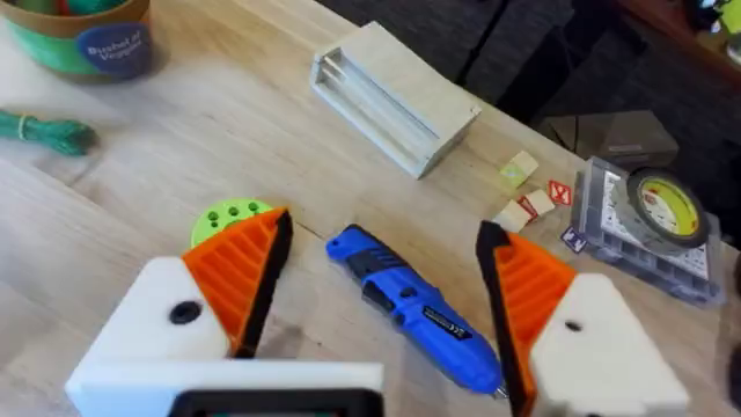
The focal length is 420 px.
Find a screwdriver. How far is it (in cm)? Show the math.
Position in the image: (411, 304)
Edge pixels: (402, 333), (441, 293)
Span in pixels = √((441 − 402)² + (333 − 293)²) = 56 px
Actual span ≈ 5.2 cm
Depth = focal length × actual span ÷ span in pixels = 420 × 5.2 ÷ 56 = 39.0 cm
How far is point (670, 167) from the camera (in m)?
2.078
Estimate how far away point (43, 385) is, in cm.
32.3
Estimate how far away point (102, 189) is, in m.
0.406
